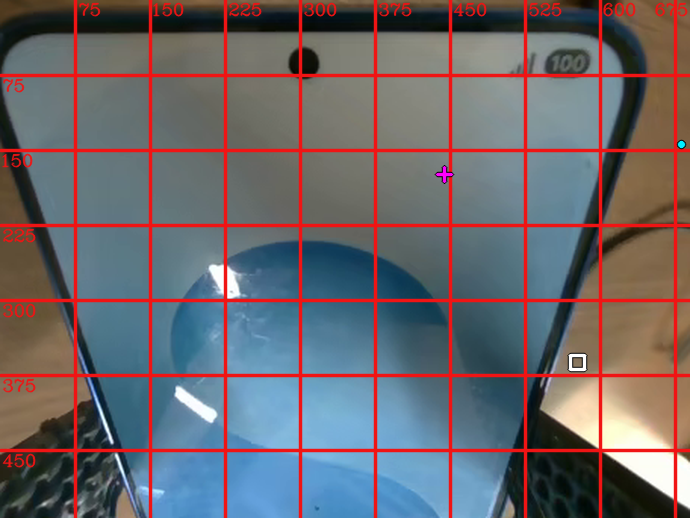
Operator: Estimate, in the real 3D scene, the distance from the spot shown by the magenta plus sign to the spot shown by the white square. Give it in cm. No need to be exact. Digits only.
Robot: 33
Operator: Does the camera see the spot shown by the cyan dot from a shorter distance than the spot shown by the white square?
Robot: Yes.
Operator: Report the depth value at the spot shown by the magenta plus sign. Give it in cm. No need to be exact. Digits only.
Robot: 6
